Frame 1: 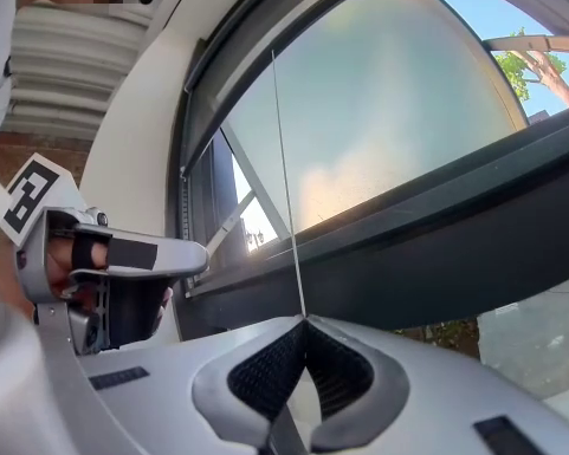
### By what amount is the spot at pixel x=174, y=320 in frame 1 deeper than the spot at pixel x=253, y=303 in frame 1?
0.17 m.

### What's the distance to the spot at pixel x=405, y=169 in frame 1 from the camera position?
0.38 m.

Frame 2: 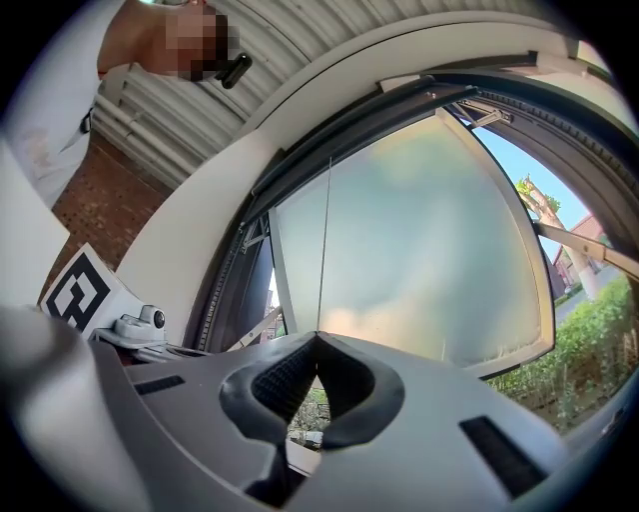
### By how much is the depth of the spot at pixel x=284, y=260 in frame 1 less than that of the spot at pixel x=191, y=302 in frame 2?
0.19 m.

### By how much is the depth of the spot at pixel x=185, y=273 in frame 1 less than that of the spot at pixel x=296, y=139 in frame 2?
0.88 m.

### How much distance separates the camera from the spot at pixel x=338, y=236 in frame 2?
0.50 m.

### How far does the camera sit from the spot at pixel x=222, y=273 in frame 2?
0.41 m.

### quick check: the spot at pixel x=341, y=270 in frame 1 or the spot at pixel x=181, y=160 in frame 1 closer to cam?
The spot at pixel x=341, y=270 in frame 1.

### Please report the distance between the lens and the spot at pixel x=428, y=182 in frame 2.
0.35 m.

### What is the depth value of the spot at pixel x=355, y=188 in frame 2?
0.48 m.

